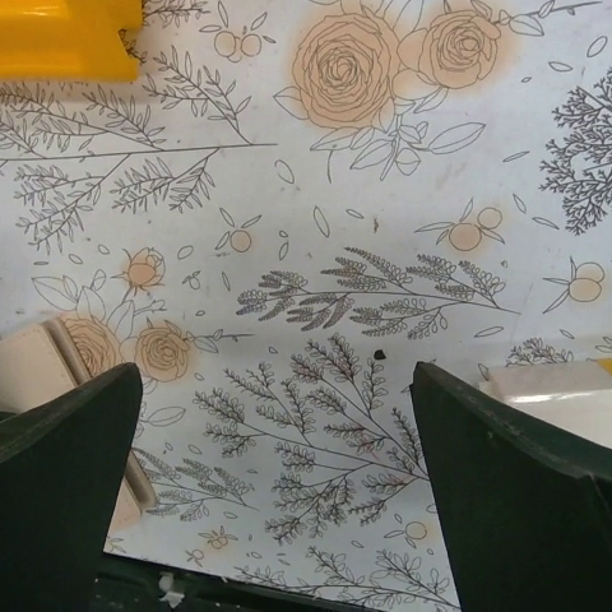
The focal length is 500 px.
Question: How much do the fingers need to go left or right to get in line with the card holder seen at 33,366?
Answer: 4.5 inches left

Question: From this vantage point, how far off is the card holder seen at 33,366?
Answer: around 9.2 inches

